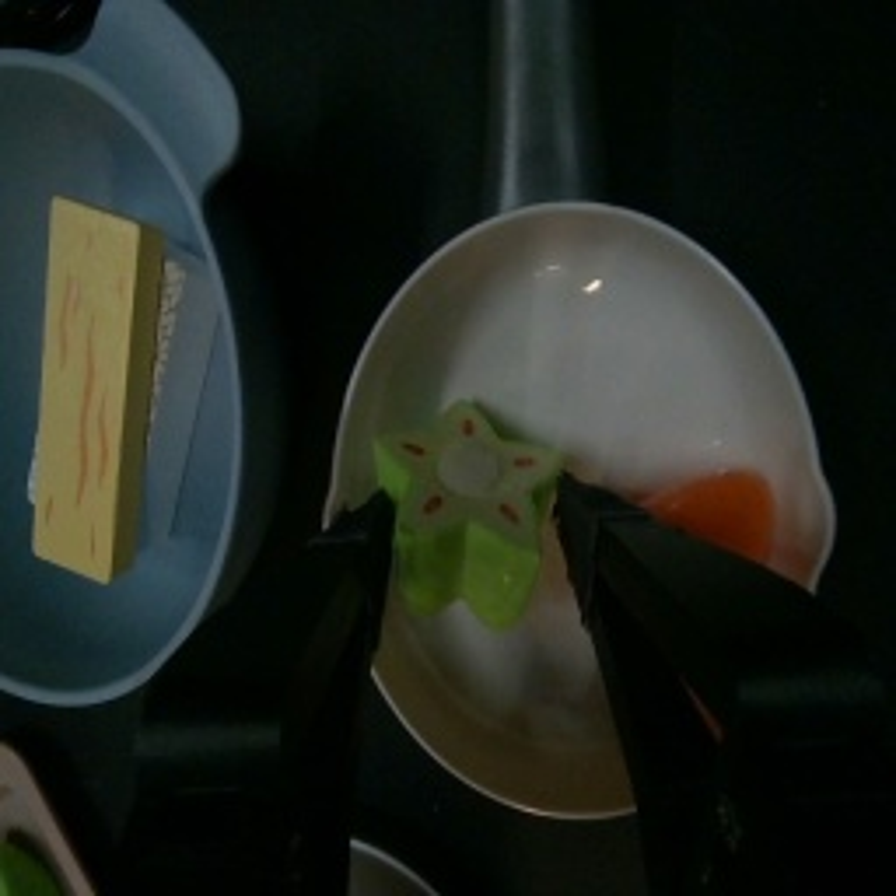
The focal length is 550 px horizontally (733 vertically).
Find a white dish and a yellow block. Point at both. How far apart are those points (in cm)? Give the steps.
White dish: at (603, 337), depth ≈ 15.3 cm
Yellow block: at (103, 271), depth ≈ 14.0 cm
Gap across the image ≈ 13.3 cm
Depth gap = 15.3 - 14.0 = 1.3 cm
Total distance = sqrt(gap across the image^2 + depth gap^2) = sqrt(13.3^2 + 1.3^2) = 13.4 cm
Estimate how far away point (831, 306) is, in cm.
14.4
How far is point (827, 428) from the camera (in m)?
0.147
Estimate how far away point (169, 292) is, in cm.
15.1
